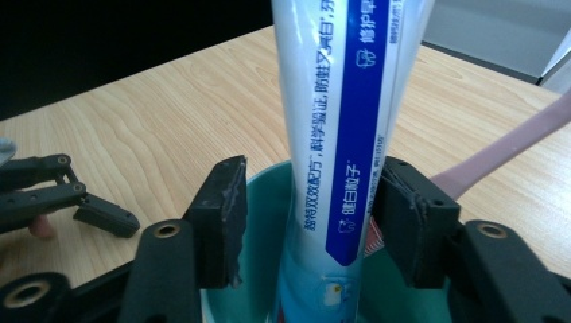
Prompt: Measure point (x=287, y=304) to the toothpaste tube at (x=344, y=135), straight line. Use cm.
Response: 6.3 centimeters.

Prompt: Of point (x=113, y=139) and the toothpaste tube at (x=344, y=135), which is a longer way from the camera?
Response: Point (x=113, y=139).

Prompt: For the log: distance between point (x=233, y=31) and point (x=482, y=131), in cm?
Response: 59.7 centimeters.

Prompt: Work out how far point (x=113, y=139) is from point (x=381, y=105). Use cm.
Response: 30.0 centimeters.

Prompt: Do you think point (x=287, y=304) or point (x=151, y=46) is closer to the camera?
Response: Point (x=287, y=304).

